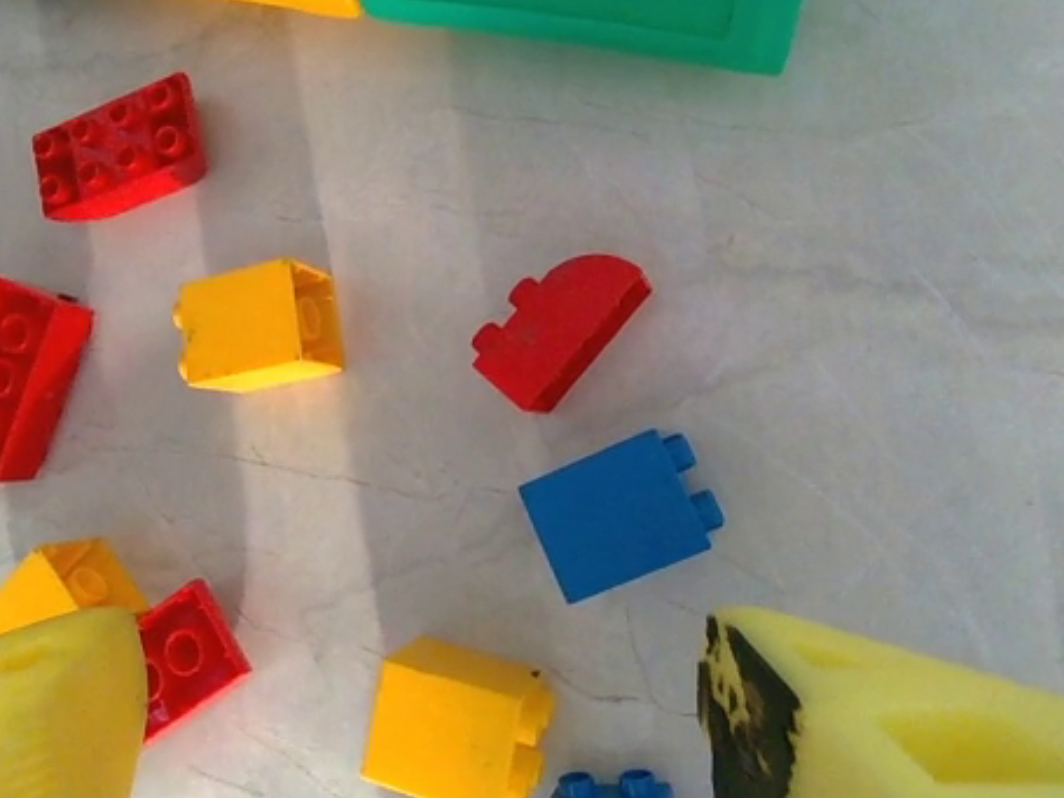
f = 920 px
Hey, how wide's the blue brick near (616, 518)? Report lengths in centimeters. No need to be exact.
approx. 4 centimeters
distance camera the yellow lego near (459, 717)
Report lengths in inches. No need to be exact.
approx. 9 inches
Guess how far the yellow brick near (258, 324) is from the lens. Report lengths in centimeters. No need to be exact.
approx. 27 centimeters
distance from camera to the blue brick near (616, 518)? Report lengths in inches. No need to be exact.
approx. 9 inches
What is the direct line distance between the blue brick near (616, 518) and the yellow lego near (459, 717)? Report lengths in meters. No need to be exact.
approx. 0.07 meters
